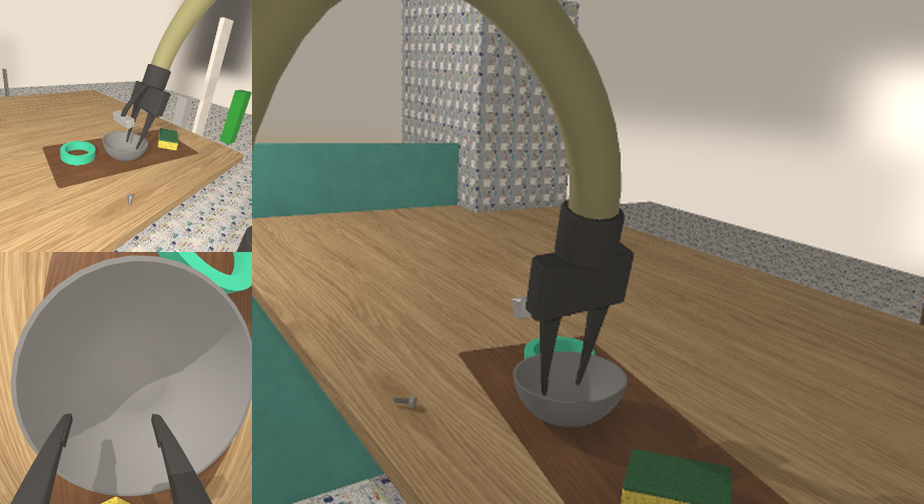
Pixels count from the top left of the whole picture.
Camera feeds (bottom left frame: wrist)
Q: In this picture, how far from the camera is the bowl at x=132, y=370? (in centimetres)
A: Maybe 12.4 cm.
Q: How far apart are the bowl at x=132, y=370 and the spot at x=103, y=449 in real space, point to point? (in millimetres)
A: About 63 mm, straight-line.
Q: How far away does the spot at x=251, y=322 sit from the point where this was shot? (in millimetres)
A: That's 132 mm.
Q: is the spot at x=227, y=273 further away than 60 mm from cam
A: yes
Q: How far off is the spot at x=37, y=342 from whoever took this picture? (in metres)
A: The depth is 0.074 m.
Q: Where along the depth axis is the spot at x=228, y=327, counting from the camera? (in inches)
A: 3.3 in, roughly.
